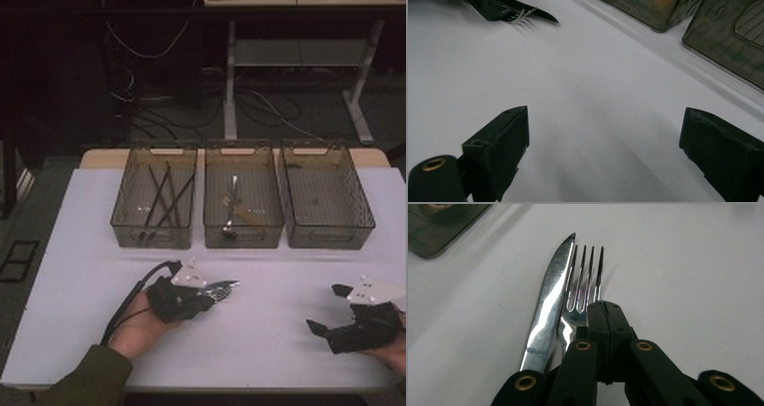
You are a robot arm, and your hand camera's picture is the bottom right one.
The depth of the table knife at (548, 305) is 4.0 inches.
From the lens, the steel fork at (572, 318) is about 3.8 inches away.
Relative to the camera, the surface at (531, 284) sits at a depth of 4.9 inches.
